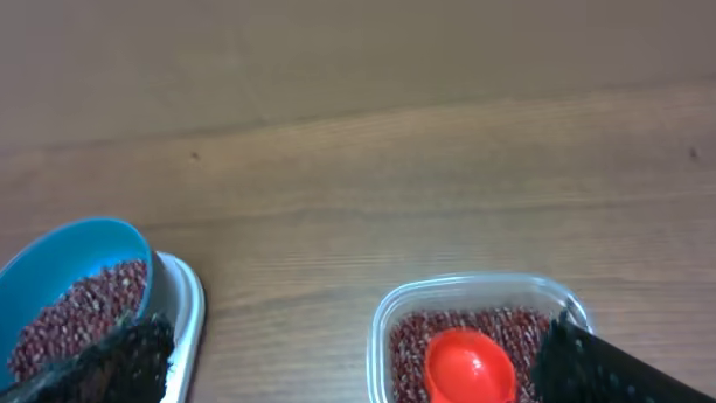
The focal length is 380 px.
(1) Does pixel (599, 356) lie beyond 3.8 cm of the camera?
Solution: yes
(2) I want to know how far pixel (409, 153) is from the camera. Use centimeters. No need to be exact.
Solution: The camera is 47 cm from pixel (409, 153).
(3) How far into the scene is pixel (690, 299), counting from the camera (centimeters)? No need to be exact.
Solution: I'd say 33 cm.
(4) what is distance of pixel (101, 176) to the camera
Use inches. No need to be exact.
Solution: Looks like 22 in.
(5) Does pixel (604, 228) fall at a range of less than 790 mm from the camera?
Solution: yes
